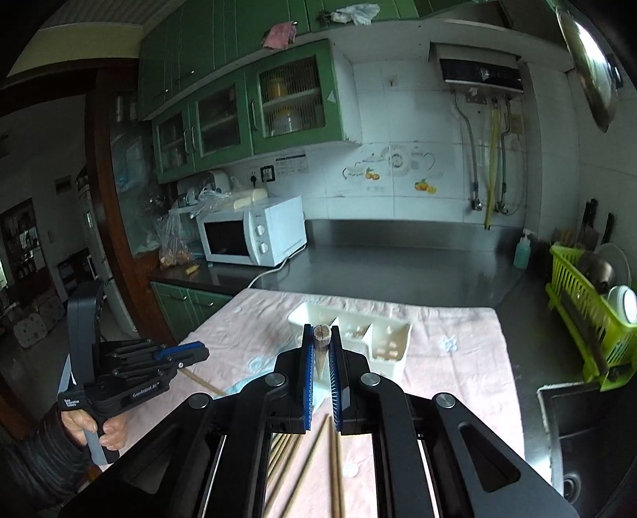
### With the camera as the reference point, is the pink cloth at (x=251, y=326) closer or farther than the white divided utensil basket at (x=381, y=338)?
Farther

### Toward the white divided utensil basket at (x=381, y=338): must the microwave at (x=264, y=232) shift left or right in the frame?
Right

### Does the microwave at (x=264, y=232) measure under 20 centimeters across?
No

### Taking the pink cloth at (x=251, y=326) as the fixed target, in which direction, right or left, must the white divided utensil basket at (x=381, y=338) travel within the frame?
Left

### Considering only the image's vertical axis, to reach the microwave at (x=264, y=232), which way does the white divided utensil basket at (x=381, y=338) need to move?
Up

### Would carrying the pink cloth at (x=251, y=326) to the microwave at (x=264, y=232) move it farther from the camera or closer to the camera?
Farther

